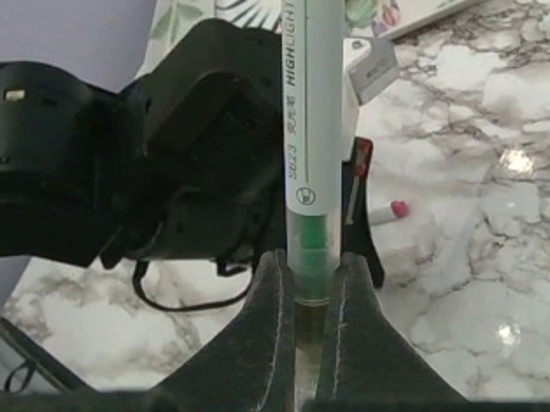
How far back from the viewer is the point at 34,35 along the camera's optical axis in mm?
797

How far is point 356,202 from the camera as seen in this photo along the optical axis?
408 mm

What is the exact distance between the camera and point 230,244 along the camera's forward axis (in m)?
0.355

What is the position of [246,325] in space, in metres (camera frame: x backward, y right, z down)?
(-0.105, -0.004, 0.018)

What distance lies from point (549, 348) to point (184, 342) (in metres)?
0.309

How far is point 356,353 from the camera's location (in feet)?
0.300

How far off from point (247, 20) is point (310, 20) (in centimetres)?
62.5

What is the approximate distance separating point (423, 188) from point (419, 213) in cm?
2.0

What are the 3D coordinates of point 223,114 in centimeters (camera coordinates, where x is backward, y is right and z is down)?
(-28.8, -2.1, -3.8)

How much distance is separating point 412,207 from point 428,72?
0.121 m

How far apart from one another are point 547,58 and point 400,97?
12.2cm

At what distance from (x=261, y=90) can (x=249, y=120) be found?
14mm

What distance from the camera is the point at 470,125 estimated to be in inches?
19.44

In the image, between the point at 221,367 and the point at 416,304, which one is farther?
the point at 416,304

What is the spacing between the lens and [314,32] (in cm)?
10.5

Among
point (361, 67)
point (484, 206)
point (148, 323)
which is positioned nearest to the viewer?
point (361, 67)

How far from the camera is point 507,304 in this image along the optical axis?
0.417 meters

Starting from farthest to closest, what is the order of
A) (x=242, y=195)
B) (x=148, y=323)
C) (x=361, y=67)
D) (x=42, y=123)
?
(x=148, y=323)
(x=361, y=67)
(x=242, y=195)
(x=42, y=123)

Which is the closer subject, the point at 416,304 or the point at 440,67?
the point at 416,304

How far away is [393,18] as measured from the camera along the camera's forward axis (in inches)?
23.15

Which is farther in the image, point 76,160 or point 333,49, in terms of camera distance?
point 76,160

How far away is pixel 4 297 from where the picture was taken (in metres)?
0.844

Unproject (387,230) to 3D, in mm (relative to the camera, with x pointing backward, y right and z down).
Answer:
(-502, 84, 18)
